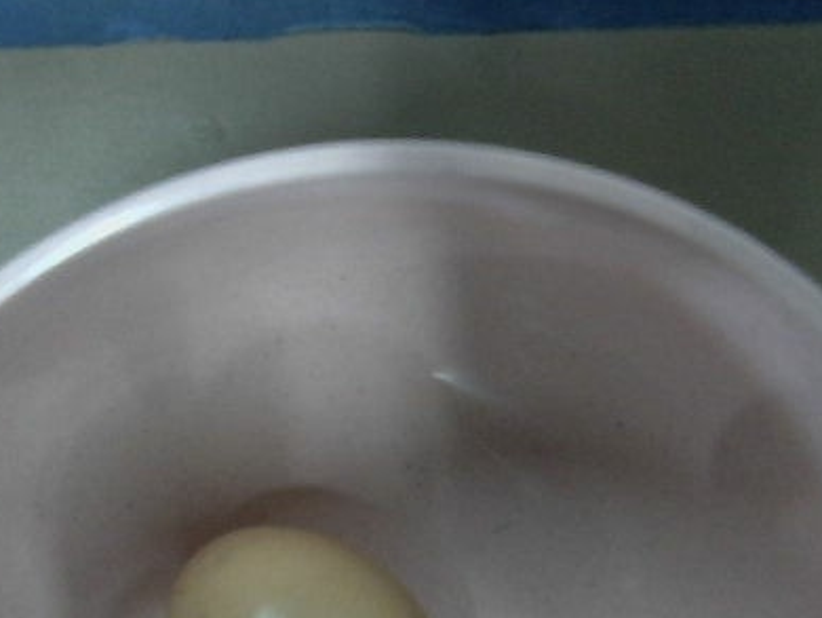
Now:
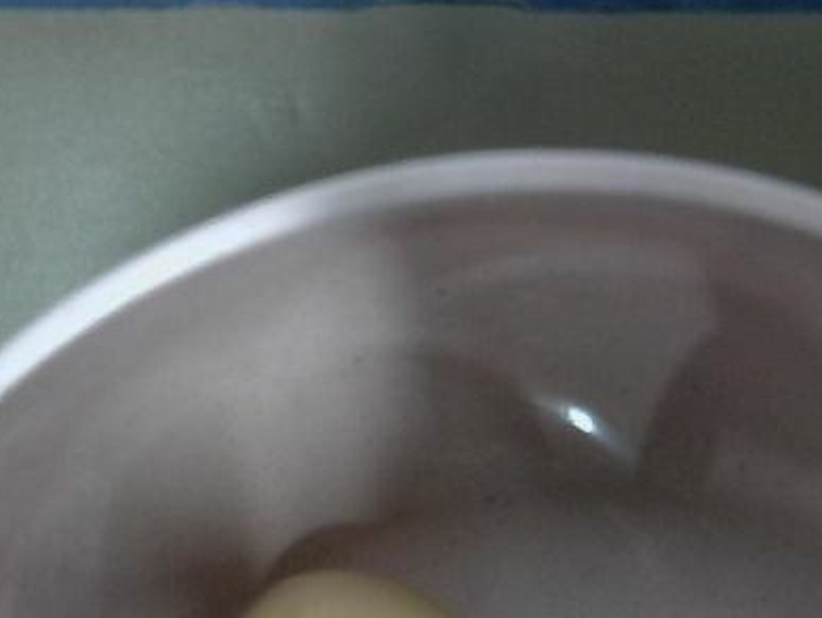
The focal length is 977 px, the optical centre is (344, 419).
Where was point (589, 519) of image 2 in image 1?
[495, 482]
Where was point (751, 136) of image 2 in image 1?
[622, 136]
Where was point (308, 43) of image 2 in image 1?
[229, 69]
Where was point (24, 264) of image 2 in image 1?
out of view
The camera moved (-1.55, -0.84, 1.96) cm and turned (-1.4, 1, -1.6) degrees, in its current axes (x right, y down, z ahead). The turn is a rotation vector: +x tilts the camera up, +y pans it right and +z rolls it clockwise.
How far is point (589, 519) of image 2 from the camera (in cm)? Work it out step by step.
Same point in image 1: (495, 482)
Lens distortion: small
Corrected for the turn = (495, 482) rotated by (1.4, -1, 1.6) degrees = (476, 462)
Disparity in x = 476 − 589 = -113 px
Pixels from centre = 476 − 344 = 132 px
Depth = (focal length × move right − pixels from centre × move ahead) ÷ disparity = (977 × (-1.55) − 132 × 1.96) ÷ (-113) = (-1514.35 − 258.72) ÷ (-113) = -1773.07 ÷ (-113) = 15.7 cm
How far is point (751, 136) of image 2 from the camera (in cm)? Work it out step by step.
Same point in image 1: (622, 136)
Lens distortion: small
Corrected for the turn = (622, 136) rotated by (1.4, -1, 1.6) degrees = (614, 119)
Disparity in x = 614 − 751 = -137 px
Pixels from centre = 614 − 344 = 270 px
Depth = (focal length × move right − pixels from centre × move ahead) ÷ disparity = (977 × (-1.55) − 270 × 1.96) ÷ (-137) = (-1514.35 − 529.2) ÷ (-137) = -2043.55 ÷ (-137) = 14.9 cm
